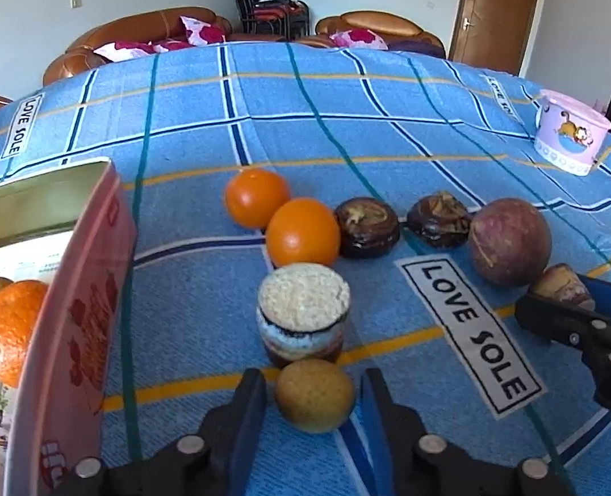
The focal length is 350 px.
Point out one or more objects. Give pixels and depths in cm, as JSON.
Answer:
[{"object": "small round yellow-brown fruit", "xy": [315, 396], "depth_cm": 10.0}, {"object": "blue checked tablecloth", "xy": [267, 103], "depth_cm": 31.3}]

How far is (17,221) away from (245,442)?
0.206m

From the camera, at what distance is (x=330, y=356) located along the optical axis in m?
0.123

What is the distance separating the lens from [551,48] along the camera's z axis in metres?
2.638

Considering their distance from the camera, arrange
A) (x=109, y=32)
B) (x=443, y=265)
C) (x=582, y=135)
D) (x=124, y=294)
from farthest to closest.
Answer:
1. (x=109, y=32)
2. (x=582, y=135)
3. (x=443, y=265)
4. (x=124, y=294)

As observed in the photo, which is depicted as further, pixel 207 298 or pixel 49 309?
pixel 207 298

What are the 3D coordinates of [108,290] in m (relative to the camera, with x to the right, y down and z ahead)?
(-0.088, 0.017, 0.136)

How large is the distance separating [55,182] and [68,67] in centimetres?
230.9

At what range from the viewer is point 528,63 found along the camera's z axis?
312.0 centimetres

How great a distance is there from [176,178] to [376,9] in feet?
13.721

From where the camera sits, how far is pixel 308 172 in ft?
0.794

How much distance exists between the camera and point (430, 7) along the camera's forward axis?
3.088 m

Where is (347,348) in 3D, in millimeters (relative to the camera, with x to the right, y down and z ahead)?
(17, 41, 137)

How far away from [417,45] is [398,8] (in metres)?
0.776

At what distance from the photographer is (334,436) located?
10.7cm

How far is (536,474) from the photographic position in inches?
2.05

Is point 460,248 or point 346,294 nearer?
point 346,294

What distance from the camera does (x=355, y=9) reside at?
332.8 cm
